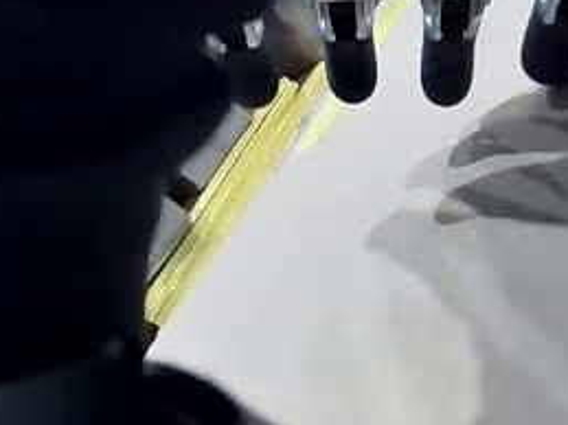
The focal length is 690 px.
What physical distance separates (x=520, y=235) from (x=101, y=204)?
3.28 inches

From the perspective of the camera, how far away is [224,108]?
80 millimetres

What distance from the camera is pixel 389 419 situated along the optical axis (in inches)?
4.98

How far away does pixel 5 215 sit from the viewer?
6.9 centimetres

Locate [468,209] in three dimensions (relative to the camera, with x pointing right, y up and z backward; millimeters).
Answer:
(41, 1, -150)

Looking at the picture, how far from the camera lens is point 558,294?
0.359 feet

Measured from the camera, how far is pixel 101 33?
0.07 metres

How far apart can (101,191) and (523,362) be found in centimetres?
7.0

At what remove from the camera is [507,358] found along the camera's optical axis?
0.360 feet

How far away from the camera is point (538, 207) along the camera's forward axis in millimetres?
128

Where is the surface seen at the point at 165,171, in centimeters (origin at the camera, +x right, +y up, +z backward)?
(-1.3, 0.5, -7.9)

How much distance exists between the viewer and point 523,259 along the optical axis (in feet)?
0.40

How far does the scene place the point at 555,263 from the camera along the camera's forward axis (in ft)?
0.38

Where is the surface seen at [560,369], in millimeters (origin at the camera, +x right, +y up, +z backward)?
(40, -23, -99)
